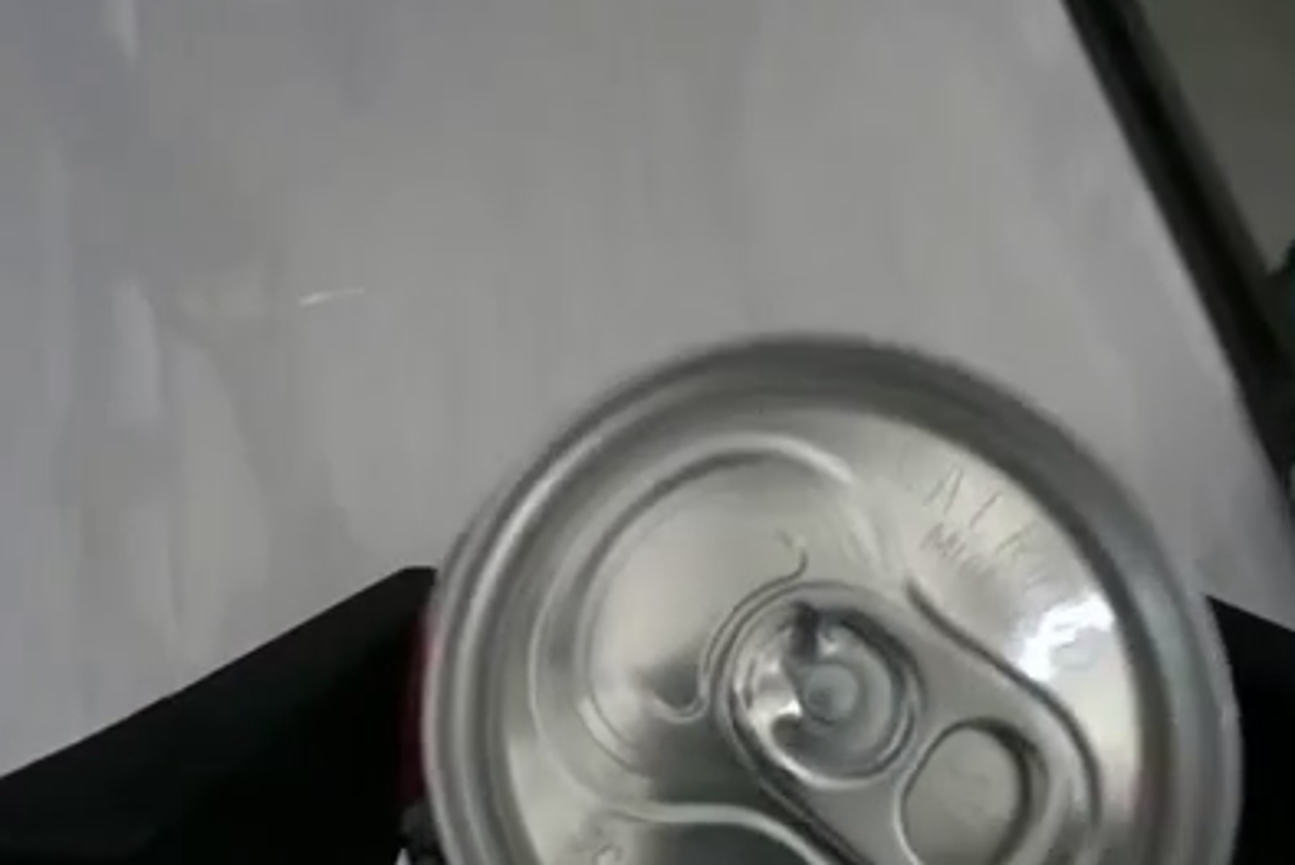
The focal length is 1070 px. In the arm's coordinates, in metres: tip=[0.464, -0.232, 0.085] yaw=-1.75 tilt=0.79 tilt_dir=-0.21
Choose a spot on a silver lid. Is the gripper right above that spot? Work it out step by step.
Silver lid: at (823, 685)
Where the gripper would land: (762, 611)
Gap right in the image ~ 0.000 m
Gap up in the image ~ -0.014 m
Image right, in the arm's axes = (cos(yaw), sin(yaw)) = (cos(-1.75), sin(-1.75)) = (-0.178, -0.984)
Image up, in the arm's axes = (-sin(yaw), cos(yaw)) = (0.984, -0.178)
Move = gap right * image right + gap up * image up = 0.000 * (-0.178, -0.984) + (-0.014) * (0.984, -0.178) = (-0.014, 0.002) m
Target = tip + move = (0.464, -0.232) + (-0.014, 0.002) = (0.450, -0.230) m
Length of the move = sqrt((-0.014)**2 + 0.002**2) = 0.014 m
Lined up (within 0.02 m)? 0.014 < 0.02, so yes
